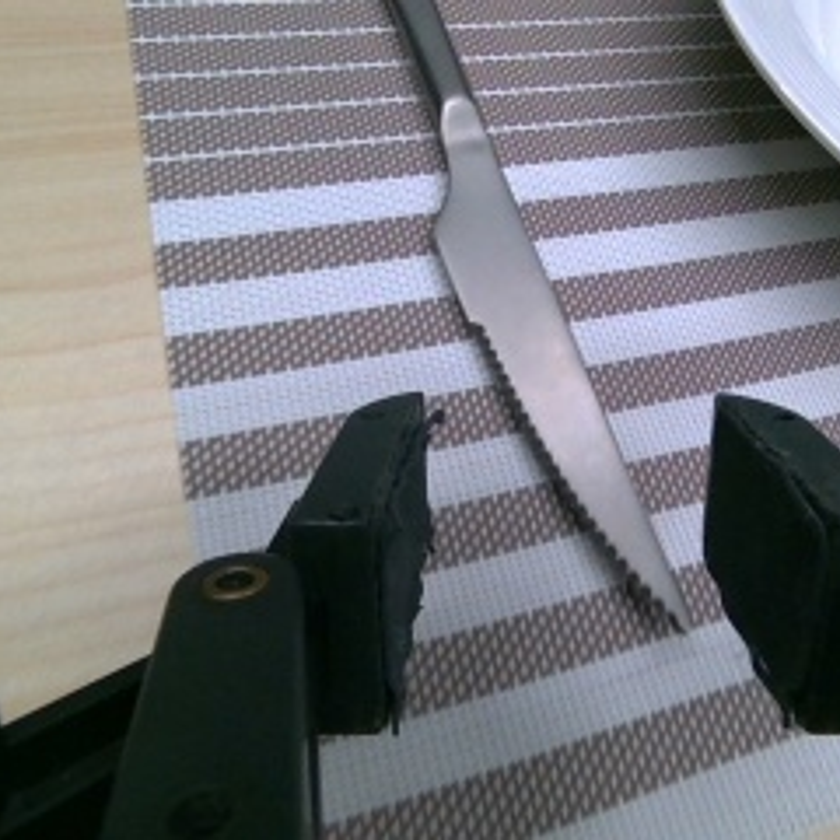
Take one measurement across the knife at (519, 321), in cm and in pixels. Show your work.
Real span ≈ 2.0 cm
Endpoints: (478, 339), (559, 305)
Span in the image = √((559 - 478)² + (339 - 305)²) = 88 px
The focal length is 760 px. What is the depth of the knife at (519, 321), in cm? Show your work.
Depth = focal length × real span / span in the image = 760 × 2.0 / 88 = 17.3 cm
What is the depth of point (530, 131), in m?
0.189
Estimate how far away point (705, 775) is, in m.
0.130
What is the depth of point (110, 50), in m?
0.177
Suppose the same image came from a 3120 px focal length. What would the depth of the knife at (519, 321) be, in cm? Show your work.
Depth = focal length × real span / span in the image = 3120 × 2.0 / 88 = 70.9 cm
